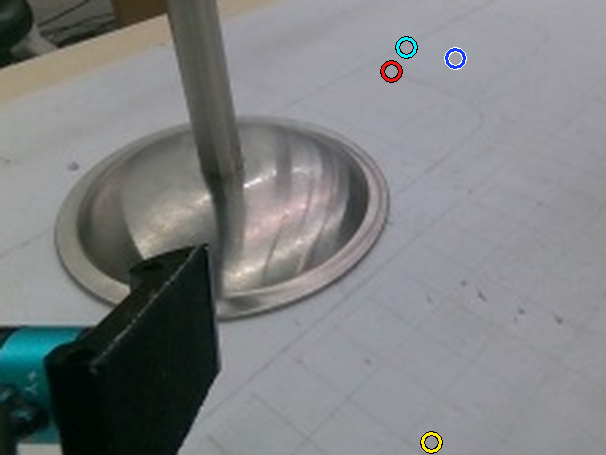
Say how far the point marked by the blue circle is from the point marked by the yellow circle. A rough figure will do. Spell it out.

twenty-nine centimetres

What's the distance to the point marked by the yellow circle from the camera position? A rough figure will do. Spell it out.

eighteen centimetres

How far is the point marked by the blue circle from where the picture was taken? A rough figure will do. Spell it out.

thirty-nine centimetres

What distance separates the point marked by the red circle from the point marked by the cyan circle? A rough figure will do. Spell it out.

four centimetres

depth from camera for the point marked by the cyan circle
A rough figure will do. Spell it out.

forty-one centimetres

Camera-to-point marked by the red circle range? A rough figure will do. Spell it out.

thirty-eight centimetres

